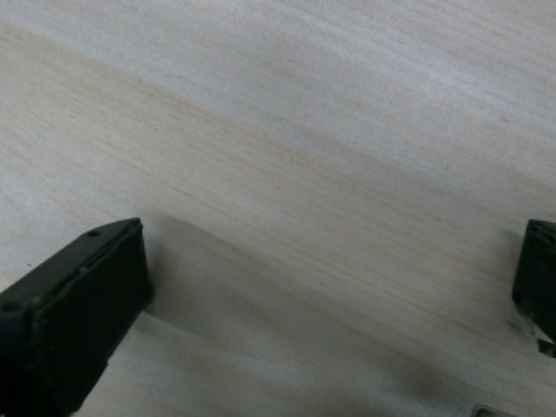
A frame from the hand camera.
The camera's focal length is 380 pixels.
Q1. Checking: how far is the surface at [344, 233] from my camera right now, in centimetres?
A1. 9.5

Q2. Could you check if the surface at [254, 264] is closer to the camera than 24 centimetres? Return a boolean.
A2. True

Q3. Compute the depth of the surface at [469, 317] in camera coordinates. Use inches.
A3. 3.7

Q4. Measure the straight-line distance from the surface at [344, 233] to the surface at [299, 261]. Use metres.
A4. 0.013

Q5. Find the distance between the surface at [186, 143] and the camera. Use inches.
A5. 3.9

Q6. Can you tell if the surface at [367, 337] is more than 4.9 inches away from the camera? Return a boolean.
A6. False

